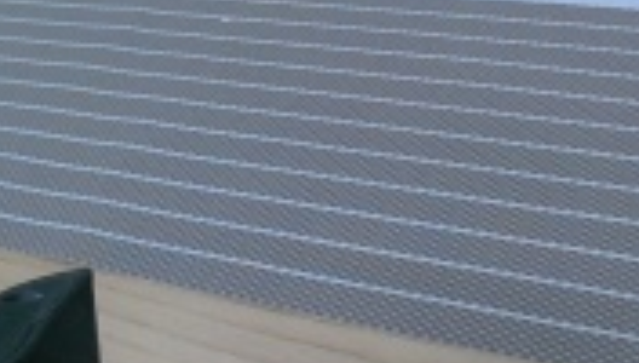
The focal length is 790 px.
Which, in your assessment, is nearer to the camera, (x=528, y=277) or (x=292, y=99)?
(x=528, y=277)

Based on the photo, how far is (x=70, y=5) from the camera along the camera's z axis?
349mm

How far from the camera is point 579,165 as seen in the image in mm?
235

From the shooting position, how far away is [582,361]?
7.43 inches

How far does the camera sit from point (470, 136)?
0.252m

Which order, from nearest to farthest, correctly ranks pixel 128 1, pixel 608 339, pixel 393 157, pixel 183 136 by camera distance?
1. pixel 608 339
2. pixel 393 157
3. pixel 183 136
4. pixel 128 1

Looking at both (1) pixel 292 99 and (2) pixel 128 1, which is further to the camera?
(2) pixel 128 1

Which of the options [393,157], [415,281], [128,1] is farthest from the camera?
[128,1]

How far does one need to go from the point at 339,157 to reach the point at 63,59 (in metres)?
0.133

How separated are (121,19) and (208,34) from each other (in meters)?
0.043

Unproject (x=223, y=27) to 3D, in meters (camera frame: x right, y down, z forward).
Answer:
(-0.037, -0.059, 0.317)

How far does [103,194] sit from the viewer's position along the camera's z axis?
0.261 metres

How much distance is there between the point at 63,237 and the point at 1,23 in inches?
5.57

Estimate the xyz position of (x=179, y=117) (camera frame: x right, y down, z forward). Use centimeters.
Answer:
(-4.9, -2.2, 28.2)

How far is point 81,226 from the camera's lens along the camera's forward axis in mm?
252

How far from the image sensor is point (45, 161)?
10.94 inches

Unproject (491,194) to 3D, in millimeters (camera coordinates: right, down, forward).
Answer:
(51, 4, 233)

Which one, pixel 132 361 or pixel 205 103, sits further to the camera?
pixel 205 103

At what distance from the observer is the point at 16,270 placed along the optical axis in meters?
0.243

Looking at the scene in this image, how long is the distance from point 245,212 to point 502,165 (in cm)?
8.0

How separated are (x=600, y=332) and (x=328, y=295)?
0.072 meters

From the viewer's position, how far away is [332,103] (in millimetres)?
274

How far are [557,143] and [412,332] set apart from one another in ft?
0.265
